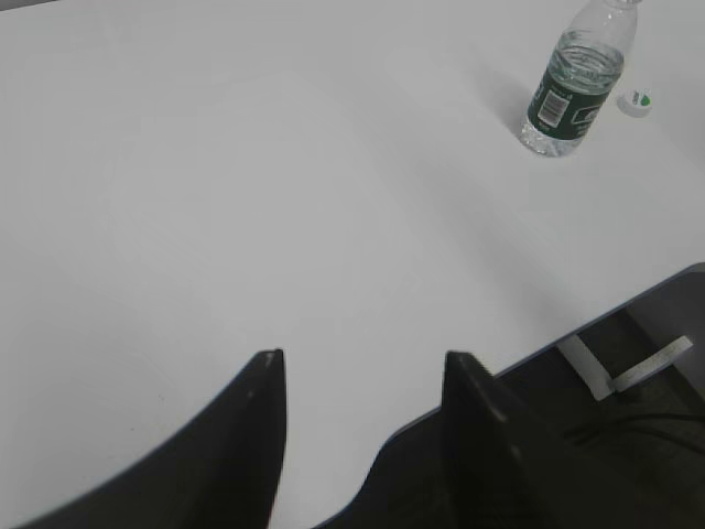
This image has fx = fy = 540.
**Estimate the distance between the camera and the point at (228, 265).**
about 17.2 inches

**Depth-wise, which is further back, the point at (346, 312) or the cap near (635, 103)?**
the cap near (635, 103)

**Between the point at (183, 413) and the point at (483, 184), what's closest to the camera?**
the point at (183, 413)

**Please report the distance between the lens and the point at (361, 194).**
about 19.7 inches

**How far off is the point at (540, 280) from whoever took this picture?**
about 18.2 inches

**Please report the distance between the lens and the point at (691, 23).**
about 30.2 inches

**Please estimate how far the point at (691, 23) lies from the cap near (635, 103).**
about 10.4 inches

